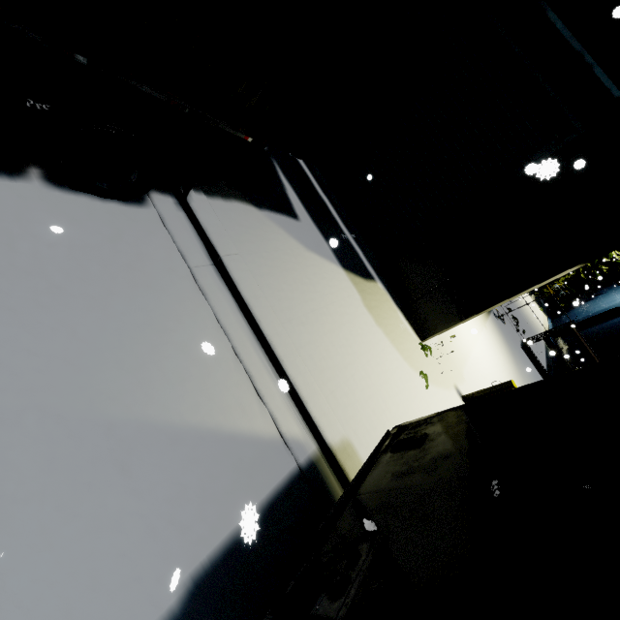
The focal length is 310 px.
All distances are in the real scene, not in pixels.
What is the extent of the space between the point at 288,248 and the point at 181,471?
3896 mm

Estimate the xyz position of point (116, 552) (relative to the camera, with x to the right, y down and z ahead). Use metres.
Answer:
(-1.56, 1.96, 2.50)

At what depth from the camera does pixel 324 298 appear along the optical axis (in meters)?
5.68

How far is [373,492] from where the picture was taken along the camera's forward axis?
258 cm

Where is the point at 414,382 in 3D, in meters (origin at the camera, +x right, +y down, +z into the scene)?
(2.13, 1.48, 6.34)

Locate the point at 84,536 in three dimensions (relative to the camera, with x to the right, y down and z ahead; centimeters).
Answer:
(-177, 178, 244)

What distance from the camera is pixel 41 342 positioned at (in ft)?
9.34

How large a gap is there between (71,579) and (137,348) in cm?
192

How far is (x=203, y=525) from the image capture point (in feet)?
9.77

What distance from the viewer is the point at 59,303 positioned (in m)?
3.10

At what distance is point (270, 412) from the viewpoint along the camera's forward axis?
13.2 feet

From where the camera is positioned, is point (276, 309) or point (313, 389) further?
point (276, 309)

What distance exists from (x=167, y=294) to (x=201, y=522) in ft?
8.40

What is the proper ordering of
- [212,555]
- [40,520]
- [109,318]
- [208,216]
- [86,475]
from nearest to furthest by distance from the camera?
[40,520]
[86,475]
[212,555]
[109,318]
[208,216]

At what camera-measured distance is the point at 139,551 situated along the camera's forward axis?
2.60 meters

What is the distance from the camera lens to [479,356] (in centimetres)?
1016

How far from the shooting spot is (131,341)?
3.36m

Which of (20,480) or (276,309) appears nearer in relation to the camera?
(20,480)

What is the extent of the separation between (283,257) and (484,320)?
10751mm

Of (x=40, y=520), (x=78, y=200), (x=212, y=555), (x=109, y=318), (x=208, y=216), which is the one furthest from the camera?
(x=208, y=216)

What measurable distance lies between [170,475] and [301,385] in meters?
1.85

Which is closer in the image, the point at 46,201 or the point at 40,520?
the point at 40,520

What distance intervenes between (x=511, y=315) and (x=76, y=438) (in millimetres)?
18619
